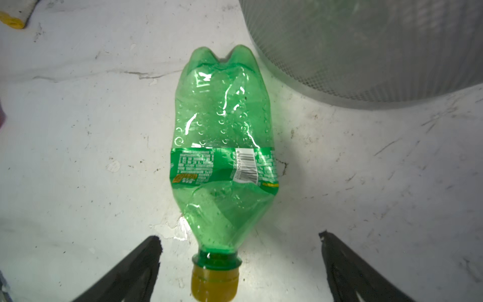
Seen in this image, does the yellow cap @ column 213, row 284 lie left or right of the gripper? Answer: left
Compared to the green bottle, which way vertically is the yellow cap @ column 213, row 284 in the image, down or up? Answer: down
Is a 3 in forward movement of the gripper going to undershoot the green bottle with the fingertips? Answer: no
